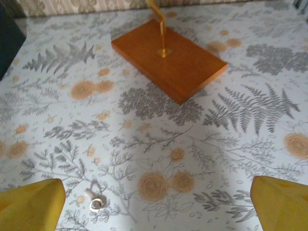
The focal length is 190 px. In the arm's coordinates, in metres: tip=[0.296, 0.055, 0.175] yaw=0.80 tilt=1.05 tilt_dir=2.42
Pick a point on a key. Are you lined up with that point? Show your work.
Key: pixel (95, 202)
Where the gripper would land if lowered straight down: (167, 221)
Error right in the image ≈ -0.092 m
Error up in the image ≈ 0.023 m
Image right, in the arm's axes = (cos(yaw), sin(yaw)) = (cos(0.80), sin(0.80)) = (0.697, 0.717)
Image up, in the arm's axes = (-sin(yaw), cos(yaw)) = (-0.717, 0.697)
Move = error right * image right + error up * image up = -0.092 * (0.697, 0.717) + 0.023 * (-0.717, 0.697) = (-0.081, -0.050) m
Goal = tip + move = (0.296, 0.055) + (-0.081, -0.050) = (0.215, 0.005) m
Length of the move = sqrt((-0.081)^2 + (-0.050)^2) = 0.095 m
Lined up (within 0.02 m)? 0.095 >= 0.02, so no
